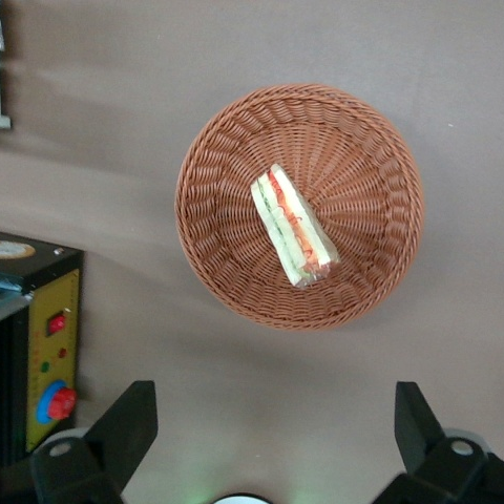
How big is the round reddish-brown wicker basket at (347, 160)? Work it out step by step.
Physical size: about 29.0 cm
Edge pixels: (175, 206), (422, 206)
Apparent size = 422 - 175 = 247 px
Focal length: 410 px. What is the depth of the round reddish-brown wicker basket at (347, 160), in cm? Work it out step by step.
Distance = focal length * physical size / apparent size = 410 * 29.0 / 247 = 48.1 cm
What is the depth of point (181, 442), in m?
0.647
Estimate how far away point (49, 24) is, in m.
0.485
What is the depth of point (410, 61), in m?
0.475
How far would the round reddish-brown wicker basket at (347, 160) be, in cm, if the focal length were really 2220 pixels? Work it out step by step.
Distance = focal length * physical size / apparent size = 2220 * 29.0 / 247 = 260.6 cm
